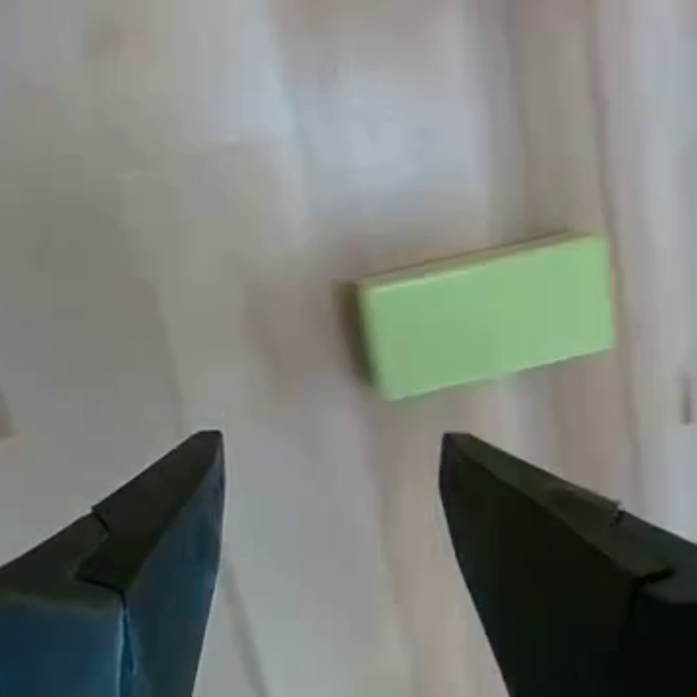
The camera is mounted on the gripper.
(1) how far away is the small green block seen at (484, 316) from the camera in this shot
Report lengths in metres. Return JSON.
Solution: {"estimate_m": 0.155}
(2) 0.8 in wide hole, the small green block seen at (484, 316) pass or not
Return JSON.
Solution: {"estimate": false}
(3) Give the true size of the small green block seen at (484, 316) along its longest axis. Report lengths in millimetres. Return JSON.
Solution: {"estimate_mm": 66}
